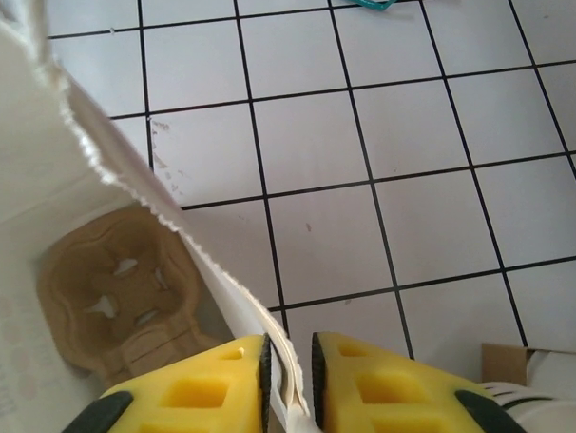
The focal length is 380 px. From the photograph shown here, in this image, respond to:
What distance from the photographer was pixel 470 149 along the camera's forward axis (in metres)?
0.365

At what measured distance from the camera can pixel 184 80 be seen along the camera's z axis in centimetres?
37.0

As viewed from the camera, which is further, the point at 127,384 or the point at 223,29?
the point at 223,29

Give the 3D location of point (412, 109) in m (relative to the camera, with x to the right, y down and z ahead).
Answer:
(0.124, -0.106, 0.374)

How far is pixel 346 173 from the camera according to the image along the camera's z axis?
0.353 meters

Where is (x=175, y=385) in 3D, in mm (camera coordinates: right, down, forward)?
(-21, 31, 68)

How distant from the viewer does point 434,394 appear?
0.203 feet

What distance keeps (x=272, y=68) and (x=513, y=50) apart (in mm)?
258

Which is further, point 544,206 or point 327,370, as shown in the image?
point 544,206

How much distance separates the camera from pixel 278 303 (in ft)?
1.050

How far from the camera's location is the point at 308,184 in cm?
34.9

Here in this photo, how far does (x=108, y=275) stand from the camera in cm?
29.1

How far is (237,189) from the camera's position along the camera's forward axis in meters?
0.344

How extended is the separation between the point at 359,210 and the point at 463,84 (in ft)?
0.583

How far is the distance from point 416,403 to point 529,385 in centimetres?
26.0

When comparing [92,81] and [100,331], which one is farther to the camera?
[92,81]

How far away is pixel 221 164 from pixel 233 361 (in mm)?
290
